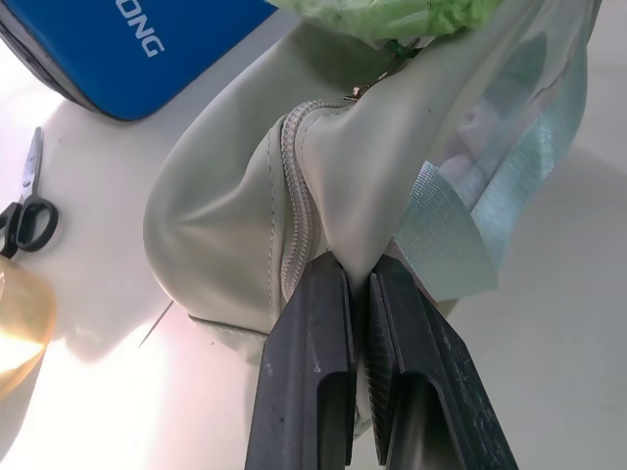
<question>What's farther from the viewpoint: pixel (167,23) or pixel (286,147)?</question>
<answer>Pixel (167,23).</answer>
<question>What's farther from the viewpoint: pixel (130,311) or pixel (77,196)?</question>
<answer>Pixel (77,196).</answer>
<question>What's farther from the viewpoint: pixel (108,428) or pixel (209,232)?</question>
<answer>Pixel (108,428).</answer>
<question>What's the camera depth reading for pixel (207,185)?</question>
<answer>11.2 centimeters.</answer>
